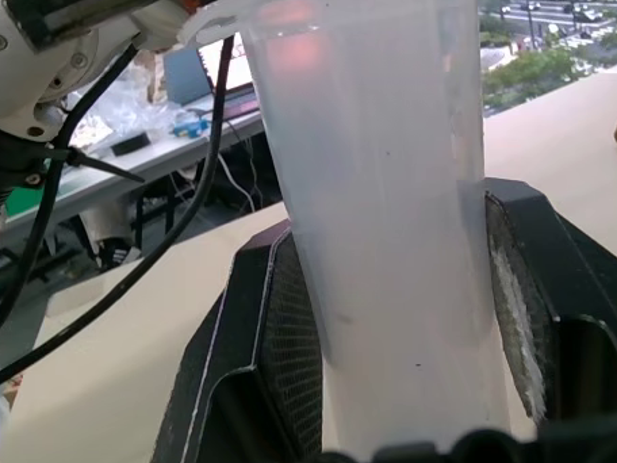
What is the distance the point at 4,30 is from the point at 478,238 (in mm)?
184

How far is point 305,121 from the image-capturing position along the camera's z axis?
7.8 centimetres

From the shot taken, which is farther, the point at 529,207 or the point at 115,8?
the point at 115,8

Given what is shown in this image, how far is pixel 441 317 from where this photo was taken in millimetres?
87

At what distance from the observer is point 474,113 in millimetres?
78

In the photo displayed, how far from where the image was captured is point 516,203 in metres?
0.080

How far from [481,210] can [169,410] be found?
5.3 cm

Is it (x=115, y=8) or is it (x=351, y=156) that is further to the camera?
(x=115, y=8)

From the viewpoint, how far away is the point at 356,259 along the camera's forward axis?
8.3cm

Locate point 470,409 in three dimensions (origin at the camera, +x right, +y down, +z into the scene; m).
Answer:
(0.029, 0.032, 0.096)

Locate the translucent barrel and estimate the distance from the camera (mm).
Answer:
(376,188), 79 mm

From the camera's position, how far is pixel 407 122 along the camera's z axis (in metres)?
0.076

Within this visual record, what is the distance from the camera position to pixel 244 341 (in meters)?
0.067

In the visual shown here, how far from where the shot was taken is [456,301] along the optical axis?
8.7 centimetres

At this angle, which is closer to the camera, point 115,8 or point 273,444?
point 273,444

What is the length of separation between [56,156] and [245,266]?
18.7cm

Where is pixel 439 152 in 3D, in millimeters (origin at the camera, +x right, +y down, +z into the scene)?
(19, -12, 77)

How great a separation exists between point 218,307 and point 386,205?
2.8 centimetres
